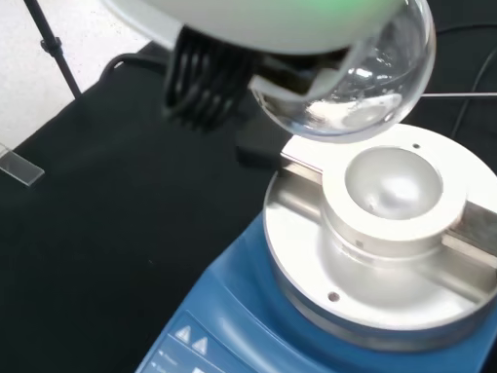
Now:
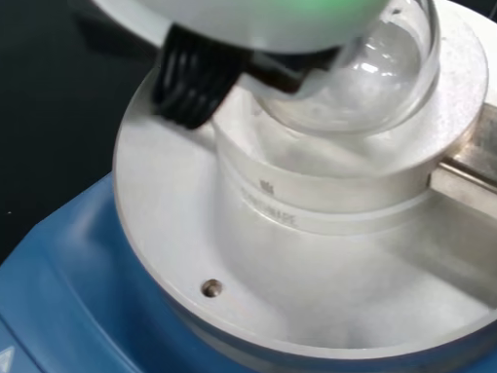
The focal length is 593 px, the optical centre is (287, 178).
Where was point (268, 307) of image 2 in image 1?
[363, 305]
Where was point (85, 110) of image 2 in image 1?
[189, 190]
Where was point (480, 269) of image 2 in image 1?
[468, 284]
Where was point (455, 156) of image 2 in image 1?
[454, 228]
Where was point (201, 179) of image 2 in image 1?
[316, 240]
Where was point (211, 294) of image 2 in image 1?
[334, 300]
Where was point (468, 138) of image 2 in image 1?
[460, 219]
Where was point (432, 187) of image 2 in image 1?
[442, 243]
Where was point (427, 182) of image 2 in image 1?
[440, 240]
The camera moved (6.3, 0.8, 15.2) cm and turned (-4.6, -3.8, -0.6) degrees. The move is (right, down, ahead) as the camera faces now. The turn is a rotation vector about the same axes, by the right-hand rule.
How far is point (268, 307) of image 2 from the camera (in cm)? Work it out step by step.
In image 1: (363, 305)
Lens distortion: small
With the camera's turn undone = (363, 305) rotated by (4.6, 3.8, 0.6) degrees = (401, 258)
Parallax in x = 401 − 268 = 133 px
Pixels from centre = 401 − 287 = 114 px
Depth = (focal length × move right − pixels from centre × move ahead) / parallax = (593 × 6.3 − 114 × 15.2) / 133 = (3735.9 − 1732.8) / 133 = 2003.1 / 133 = 15.1 cm
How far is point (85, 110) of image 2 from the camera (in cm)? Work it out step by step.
In image 1: (189, 190)
Lens distortion: small
With the camera's turn undone = (189, 190) rotated by (4.6, 3.8, 0.6) degrees = (229, 142)
Parallax in x = 229 − 85 = 144 px
Pixels from centre = 229 − 287 = -58 px
Depth = (focal length × move right − pixels from centre × move ahead) / parallax = (593 × 6.3 − (-58) × 15.2) / 144 = (3735.9 − (-881.6)) / 144 = 4617.5 / 144 = 32.1 cm
